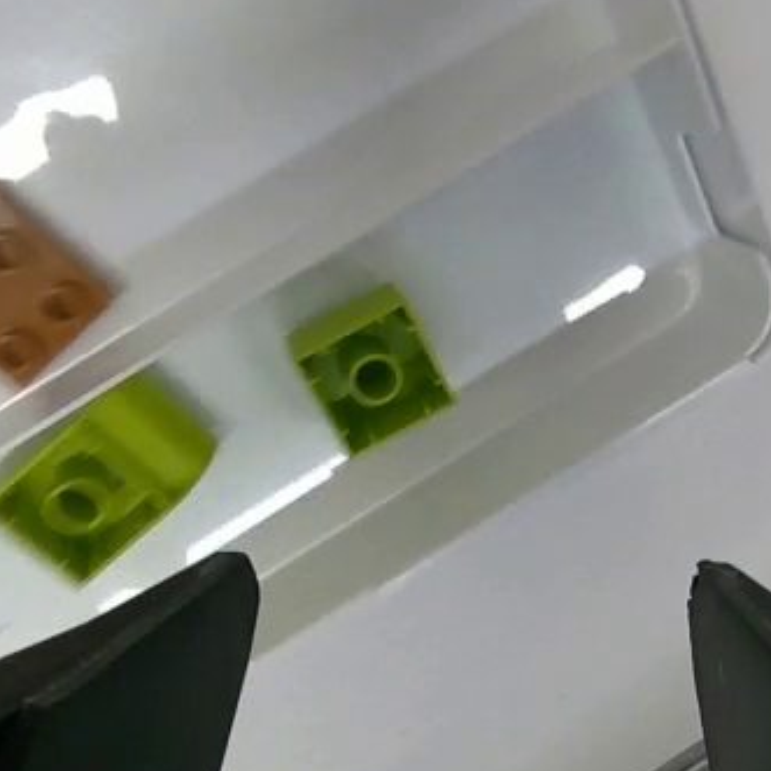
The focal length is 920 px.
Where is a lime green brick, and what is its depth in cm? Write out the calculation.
Location: (112, 471)
Edge pixels: (25, 542), (182, 405)
Size in pixels = sqrt((182 - 25)^2 + (542 - 405)^2) = 208 px
Real size: about 4.9 cm
Distance from the camera = focal length * real size / size in pixels = 920 * 4.9 / 208 = 21.7 cm
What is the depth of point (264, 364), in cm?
24.0
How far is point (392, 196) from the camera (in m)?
0.233
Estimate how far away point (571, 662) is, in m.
0.322
